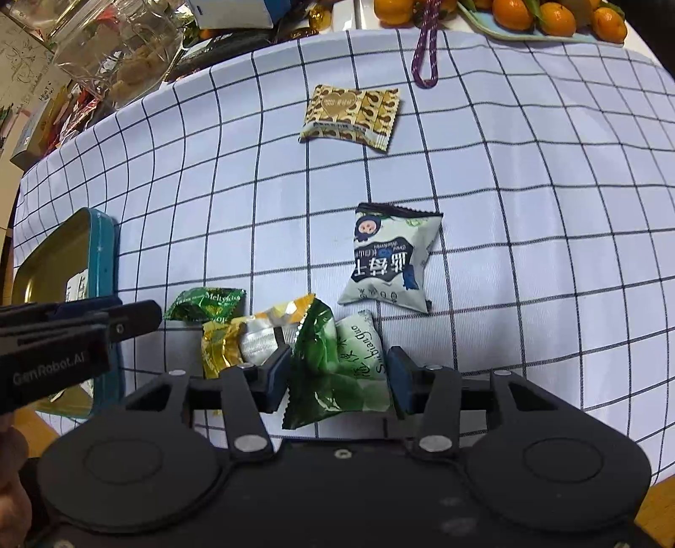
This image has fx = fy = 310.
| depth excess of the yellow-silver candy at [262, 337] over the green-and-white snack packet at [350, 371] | 4.1 cm |
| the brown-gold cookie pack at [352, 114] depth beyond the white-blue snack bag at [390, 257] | 3.2 cm |
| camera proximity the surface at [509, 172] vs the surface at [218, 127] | the surface at [509, 172] |
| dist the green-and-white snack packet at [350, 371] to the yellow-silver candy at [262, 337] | 6.5 cm |
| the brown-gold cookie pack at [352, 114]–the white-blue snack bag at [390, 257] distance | 10.6 cm |
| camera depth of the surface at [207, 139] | 24.6 cm |
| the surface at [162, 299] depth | 22.3 cm |
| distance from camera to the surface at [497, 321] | 16.3 cm |
